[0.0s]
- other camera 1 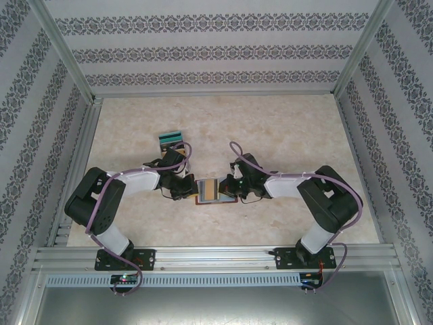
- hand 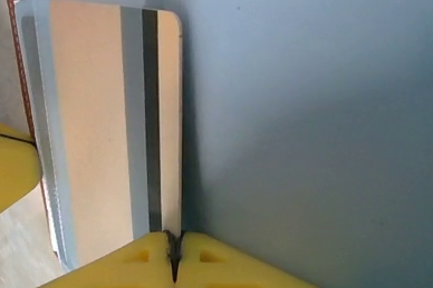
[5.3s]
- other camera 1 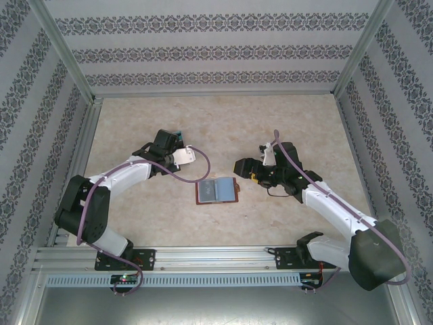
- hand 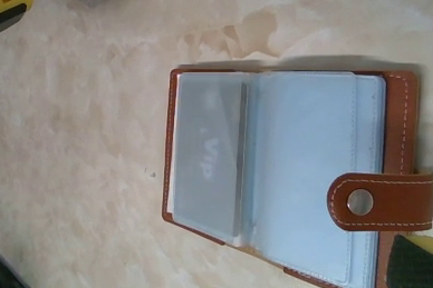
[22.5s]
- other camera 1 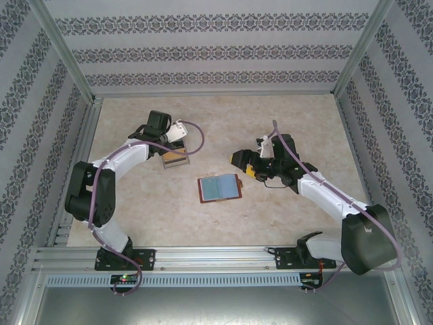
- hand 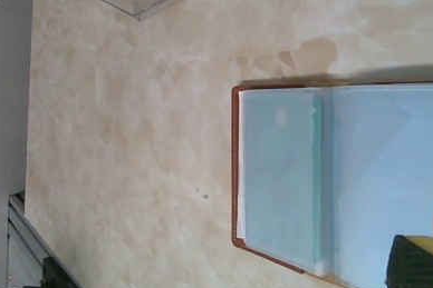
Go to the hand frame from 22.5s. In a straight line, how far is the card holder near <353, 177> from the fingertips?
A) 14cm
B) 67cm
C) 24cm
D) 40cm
A) 14cm
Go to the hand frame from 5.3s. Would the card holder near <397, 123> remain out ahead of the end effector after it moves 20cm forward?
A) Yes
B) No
B) No
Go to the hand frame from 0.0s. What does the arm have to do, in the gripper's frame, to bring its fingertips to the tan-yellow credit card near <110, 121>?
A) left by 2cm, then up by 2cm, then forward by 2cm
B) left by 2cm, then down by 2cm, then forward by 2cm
A) left by 2cm, then up by 2cm, then forward by 2cm
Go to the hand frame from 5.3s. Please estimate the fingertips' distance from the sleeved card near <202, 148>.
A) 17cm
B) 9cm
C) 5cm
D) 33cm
A) 17cm
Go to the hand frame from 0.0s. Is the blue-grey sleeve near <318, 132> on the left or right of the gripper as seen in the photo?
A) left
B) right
B) right
